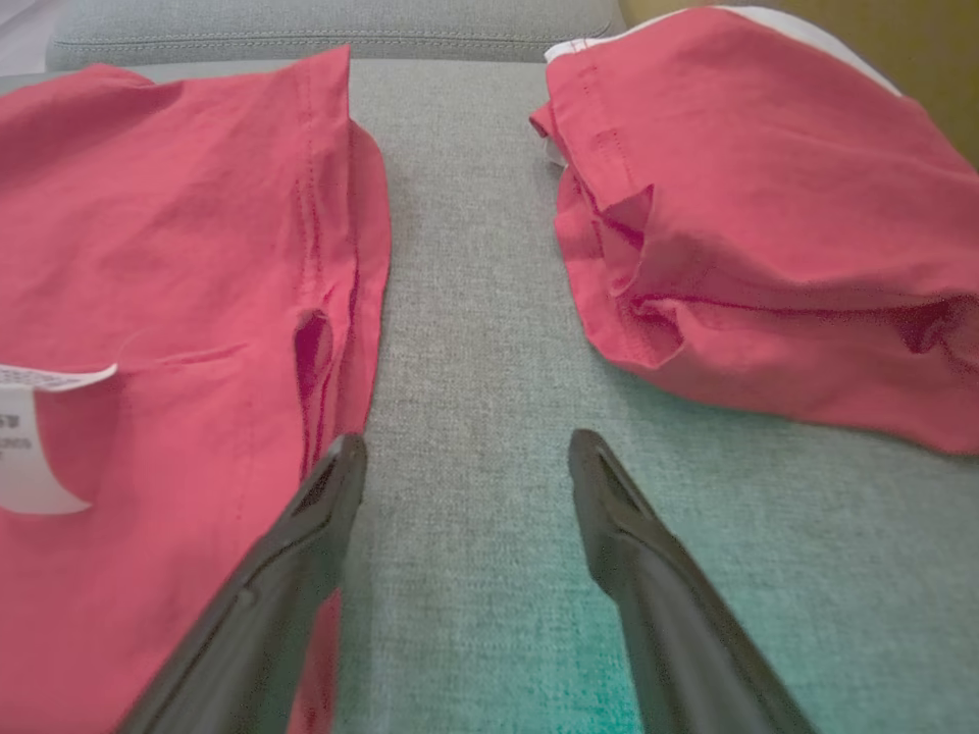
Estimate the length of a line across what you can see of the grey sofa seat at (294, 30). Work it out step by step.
Actual size ≈ 50.4 cm
Edges: (53, 35), (622, 24)
Size in the image = √((622 − 53)² + (35 − 24)²) = 569 px
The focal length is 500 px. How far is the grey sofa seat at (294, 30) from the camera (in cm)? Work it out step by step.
Distance = focal length × actual size / size in the image = 500 × 50.4 / 569 = 44.3 cm
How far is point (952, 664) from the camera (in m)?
0.105
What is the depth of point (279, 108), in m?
0.154
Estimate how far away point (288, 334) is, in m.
0.133
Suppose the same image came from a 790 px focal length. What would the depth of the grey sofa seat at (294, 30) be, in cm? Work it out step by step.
Distance = focal length × actual size / size in the image = 790 × 50.4 / 569 = 70.0 cm
